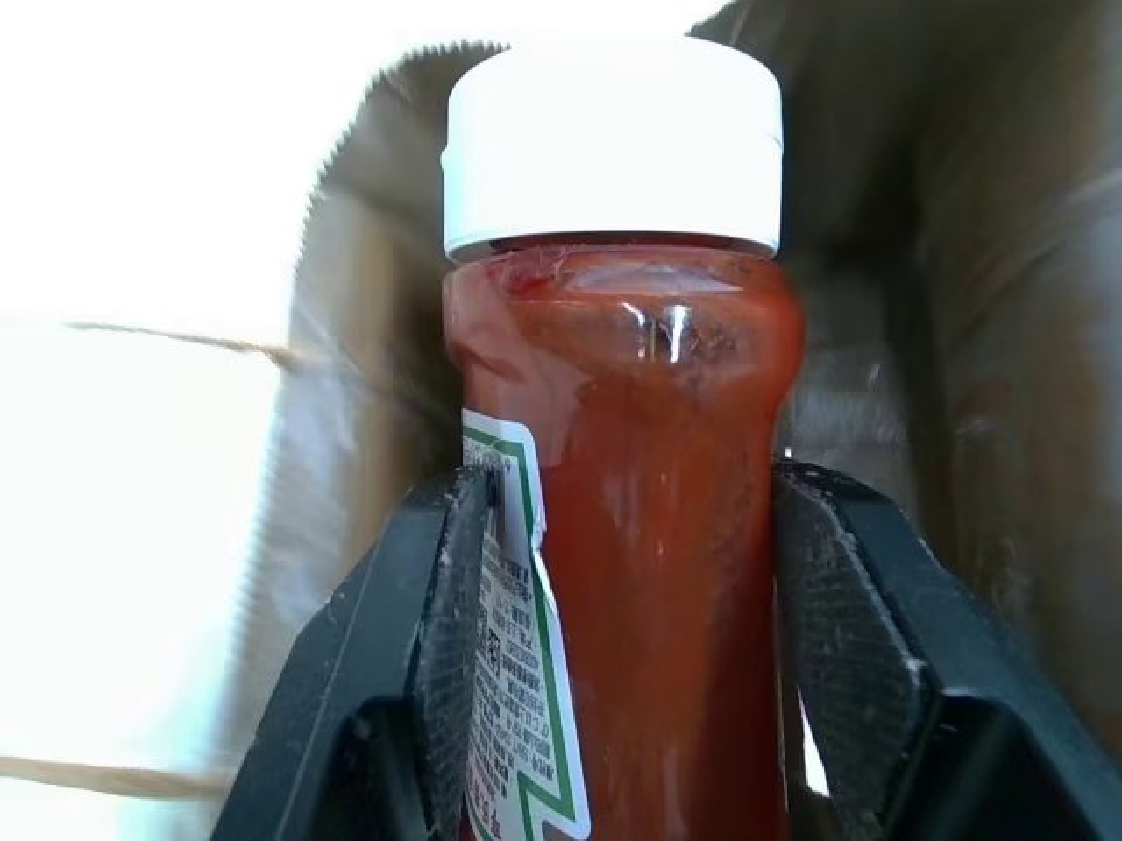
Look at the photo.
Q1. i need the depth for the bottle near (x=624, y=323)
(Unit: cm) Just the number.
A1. 8

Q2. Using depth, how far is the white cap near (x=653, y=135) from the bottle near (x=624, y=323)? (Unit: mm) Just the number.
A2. 22

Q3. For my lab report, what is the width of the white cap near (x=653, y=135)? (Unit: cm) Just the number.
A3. 2

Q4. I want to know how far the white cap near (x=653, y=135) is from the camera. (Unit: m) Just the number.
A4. 0.08

